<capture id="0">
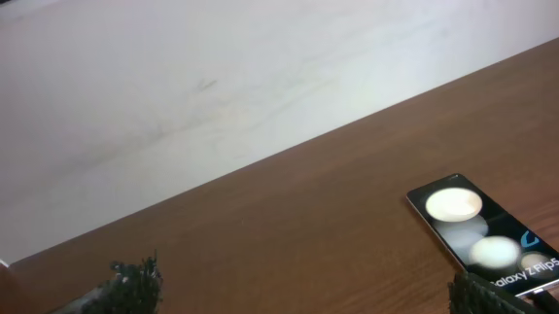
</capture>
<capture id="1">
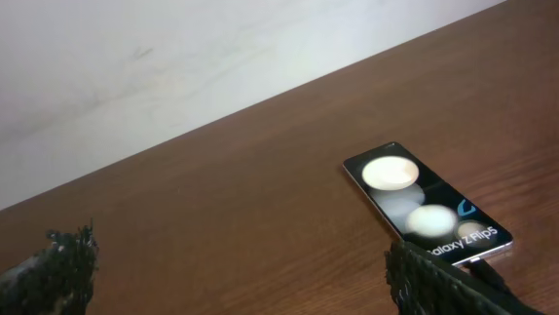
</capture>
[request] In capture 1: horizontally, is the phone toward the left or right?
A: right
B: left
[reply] A
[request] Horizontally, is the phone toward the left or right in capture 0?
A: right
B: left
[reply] A
